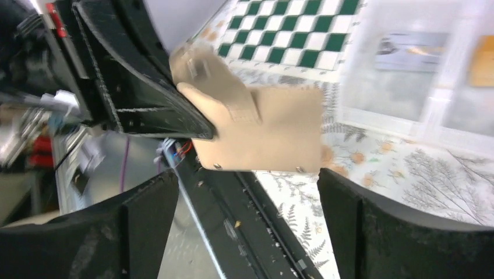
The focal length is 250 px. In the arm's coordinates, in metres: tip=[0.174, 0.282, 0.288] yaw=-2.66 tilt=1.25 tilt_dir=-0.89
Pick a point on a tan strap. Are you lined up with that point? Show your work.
Tan strap: pixel (200, 69)
Spot straight below the gripper: (347, 204)
Gap right in the picture ≈ -0.025 m
Gap up in the picture ≈ 0.068 m
Picture right, in the arm's axes = (cos(yaw), sin(yaw)) = (cos(-2.66), sin(-2.66)) = (-0.886, -0.463)
Picture up, in the arm's axes = (-sin(yaw), cos(yaw)) = (0.463, -0.886)
Move = gap right · picture right + gap up · picture up = -0.025 · (-0.886, -0.463) + 0.068 · (0.463, -0.886) = (0.054, -0.049) m
New position = tip + move = (0.174, 0.282) + (0.054, -0.049) = (0.228, 0.233) m
Length of the move = √(0.054² + (-0.049)²) = 0.073 m
Lined up (within 0.02 m)? 0.073 ≥ 0.02, so no
